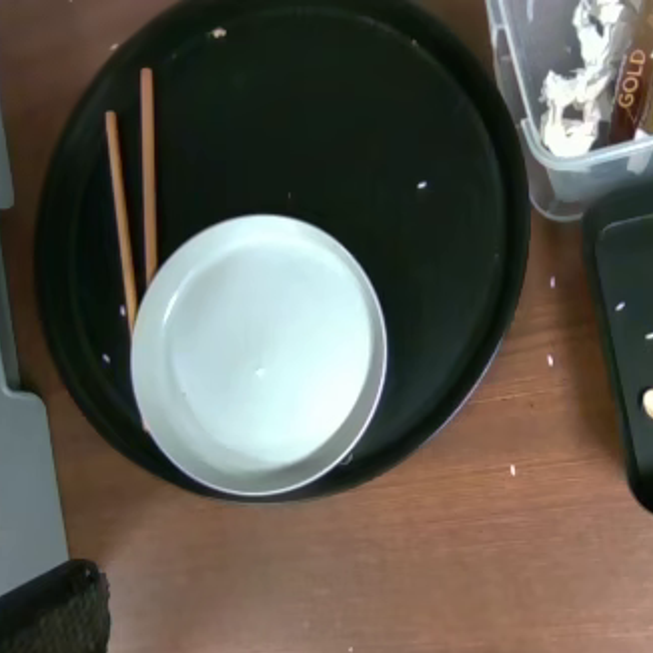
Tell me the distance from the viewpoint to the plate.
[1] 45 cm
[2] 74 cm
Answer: [1]
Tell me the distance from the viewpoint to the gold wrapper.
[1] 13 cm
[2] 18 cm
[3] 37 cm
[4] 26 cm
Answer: [3]
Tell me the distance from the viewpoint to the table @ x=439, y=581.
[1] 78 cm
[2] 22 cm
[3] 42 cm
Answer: [3]
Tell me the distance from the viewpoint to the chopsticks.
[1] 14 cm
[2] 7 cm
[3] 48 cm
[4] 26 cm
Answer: [3]
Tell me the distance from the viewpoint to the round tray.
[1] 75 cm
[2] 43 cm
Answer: [2]
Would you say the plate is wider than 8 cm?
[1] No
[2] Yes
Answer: [2]
